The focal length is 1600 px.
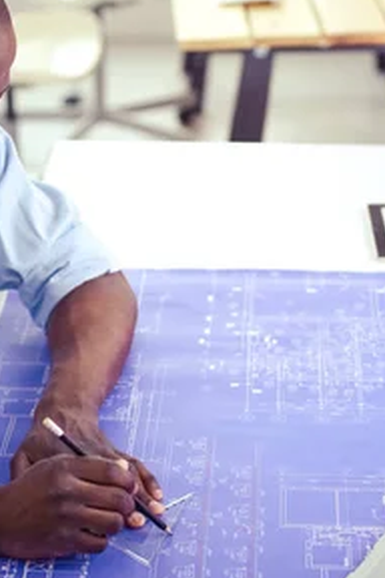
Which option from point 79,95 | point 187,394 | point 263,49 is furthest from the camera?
point 79,95

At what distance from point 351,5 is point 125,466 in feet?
6.67

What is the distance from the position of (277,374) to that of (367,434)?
0.54ft

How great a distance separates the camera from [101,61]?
4.25 meters

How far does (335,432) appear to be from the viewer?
1678 millimetres

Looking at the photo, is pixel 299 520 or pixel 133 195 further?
pixel 133 195

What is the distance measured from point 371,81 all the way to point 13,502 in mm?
3839

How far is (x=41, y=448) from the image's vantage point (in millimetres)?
1602

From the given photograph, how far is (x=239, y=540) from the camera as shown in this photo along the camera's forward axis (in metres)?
1.50

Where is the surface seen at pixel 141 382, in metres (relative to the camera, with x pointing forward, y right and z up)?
(1.79, -0.06, -0.10)

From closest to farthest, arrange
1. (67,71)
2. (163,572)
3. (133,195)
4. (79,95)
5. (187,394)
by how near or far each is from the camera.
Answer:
(163,572), (187,394), (133,195), (67,71), (79,95)

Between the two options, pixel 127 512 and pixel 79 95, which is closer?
pixel 127 512

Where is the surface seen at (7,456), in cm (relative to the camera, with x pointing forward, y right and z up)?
(164, -19, -17)

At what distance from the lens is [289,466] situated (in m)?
1.62

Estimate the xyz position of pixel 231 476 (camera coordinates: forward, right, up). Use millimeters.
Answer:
(1599, 39, -186)

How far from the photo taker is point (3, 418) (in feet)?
5.62

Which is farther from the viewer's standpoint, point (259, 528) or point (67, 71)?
point (67, 71)

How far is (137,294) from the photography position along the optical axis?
78.6 inches

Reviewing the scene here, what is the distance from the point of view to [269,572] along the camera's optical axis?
1.45 metres

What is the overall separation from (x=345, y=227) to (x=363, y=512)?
0.71 metres

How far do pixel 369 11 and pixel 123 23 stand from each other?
7.17 feet

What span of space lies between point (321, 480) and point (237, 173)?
0.87 metres

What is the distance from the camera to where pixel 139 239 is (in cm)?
215
